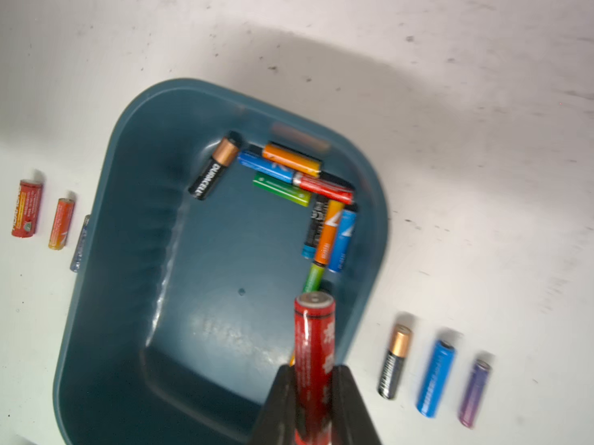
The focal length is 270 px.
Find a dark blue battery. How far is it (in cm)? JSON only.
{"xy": [444, 353], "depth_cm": 18.5}
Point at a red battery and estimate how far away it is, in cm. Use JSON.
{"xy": [30, 189], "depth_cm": 23.1}
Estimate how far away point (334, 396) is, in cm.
8.2
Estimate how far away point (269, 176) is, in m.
0.196
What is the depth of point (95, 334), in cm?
18.3
